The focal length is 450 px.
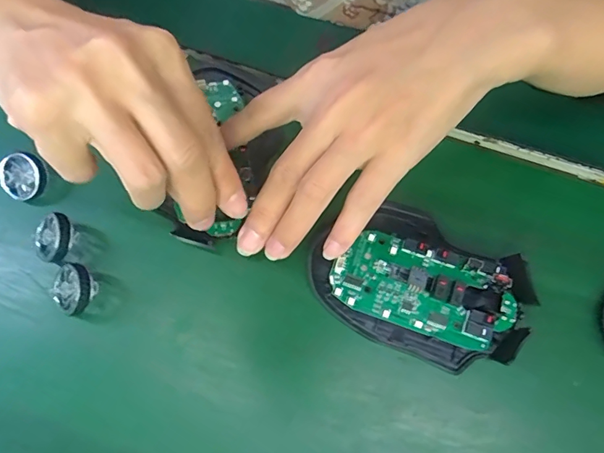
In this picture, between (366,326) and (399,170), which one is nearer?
(399,170)

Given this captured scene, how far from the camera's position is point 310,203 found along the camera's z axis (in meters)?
0.211

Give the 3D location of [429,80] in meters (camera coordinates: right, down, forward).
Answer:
(0.057, -0.065, 0.198)

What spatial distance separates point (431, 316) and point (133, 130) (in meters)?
0.171

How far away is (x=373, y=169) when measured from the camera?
208 millimetres

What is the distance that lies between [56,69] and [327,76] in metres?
0.112

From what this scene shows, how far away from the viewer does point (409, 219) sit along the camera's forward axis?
25.8cm

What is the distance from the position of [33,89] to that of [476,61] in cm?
17.9

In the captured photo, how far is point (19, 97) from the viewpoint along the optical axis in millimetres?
163

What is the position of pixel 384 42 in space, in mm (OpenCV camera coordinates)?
(38, -84, 202)

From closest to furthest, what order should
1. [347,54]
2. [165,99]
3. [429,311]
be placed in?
[165,99] < [347,54] < [429,311]

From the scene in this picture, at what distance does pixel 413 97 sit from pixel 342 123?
0.110ft

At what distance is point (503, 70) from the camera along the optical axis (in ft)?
0.650

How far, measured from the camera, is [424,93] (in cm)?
19.8

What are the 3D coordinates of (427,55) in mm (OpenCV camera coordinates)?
(56, -76, 196)

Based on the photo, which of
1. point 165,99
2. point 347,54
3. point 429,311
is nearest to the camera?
point 165,99

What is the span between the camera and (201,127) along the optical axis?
198 millimetres

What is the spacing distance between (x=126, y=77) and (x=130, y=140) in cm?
2.4

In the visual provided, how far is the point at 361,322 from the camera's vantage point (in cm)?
23.8

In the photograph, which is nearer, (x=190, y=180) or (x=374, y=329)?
(x=190, y=180)

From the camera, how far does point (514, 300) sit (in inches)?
9.38

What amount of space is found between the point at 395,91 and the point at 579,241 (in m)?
0.155
